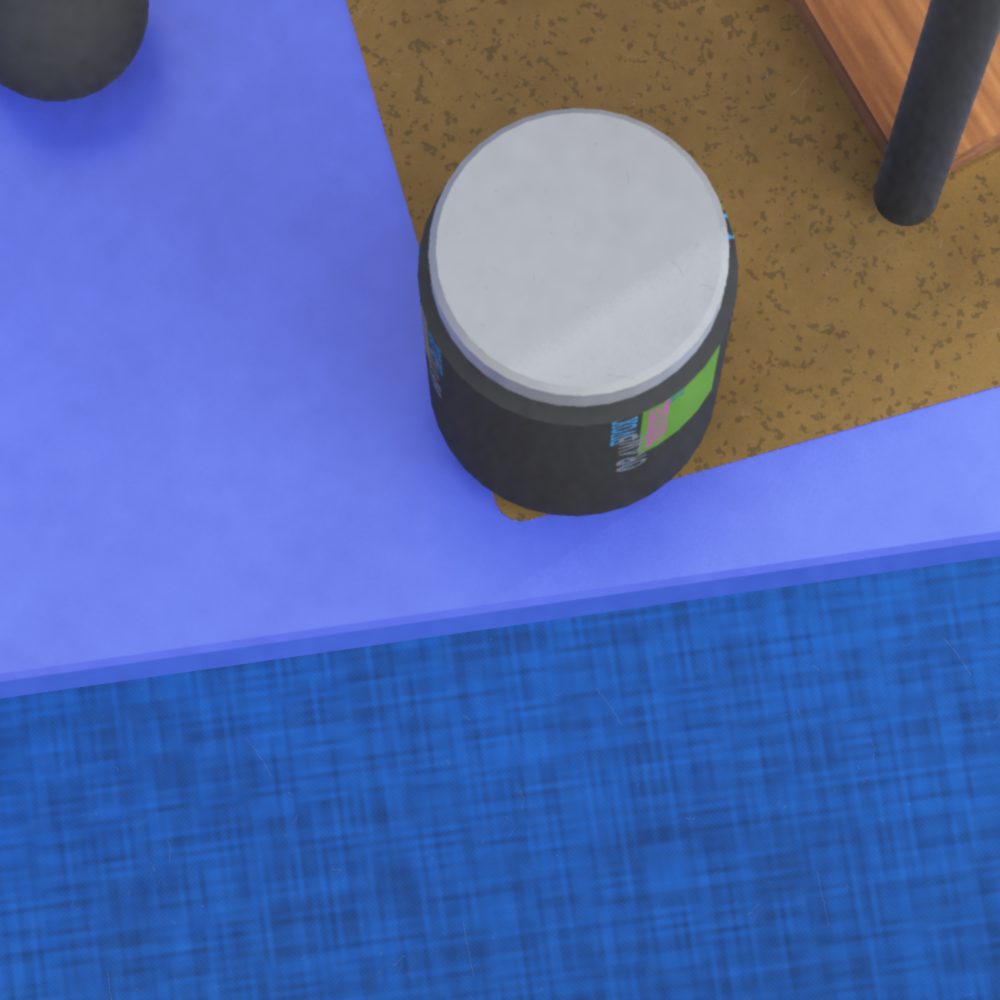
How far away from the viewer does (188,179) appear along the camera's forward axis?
42.31 inches

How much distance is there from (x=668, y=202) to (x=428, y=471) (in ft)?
0.507

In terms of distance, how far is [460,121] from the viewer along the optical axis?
1.077 m

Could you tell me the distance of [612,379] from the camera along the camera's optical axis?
921mm

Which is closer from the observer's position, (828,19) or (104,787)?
(828,19)

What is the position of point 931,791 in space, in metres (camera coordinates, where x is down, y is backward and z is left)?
(0.162, -1.951, -0.240)

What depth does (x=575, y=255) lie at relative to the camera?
92.9cm

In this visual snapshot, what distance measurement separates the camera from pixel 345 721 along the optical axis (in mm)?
1963

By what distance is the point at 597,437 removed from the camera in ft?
3.125

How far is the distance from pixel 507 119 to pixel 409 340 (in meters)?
0.076

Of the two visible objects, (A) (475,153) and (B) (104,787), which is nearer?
(A) (475,153)

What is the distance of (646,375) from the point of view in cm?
92.2

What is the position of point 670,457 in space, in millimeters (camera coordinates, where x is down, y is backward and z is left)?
(-12, -1013, -49)

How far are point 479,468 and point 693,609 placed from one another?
0.959 m

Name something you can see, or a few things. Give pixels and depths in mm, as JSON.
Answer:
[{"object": "jar", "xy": [576, 310], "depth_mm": 925}]

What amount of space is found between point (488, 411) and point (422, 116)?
15.7 cm

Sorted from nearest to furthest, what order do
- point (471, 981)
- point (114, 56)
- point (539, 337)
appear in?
point (539, 337)
point (114, 56)
point (471, 981)

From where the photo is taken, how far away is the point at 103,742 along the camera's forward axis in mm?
1962
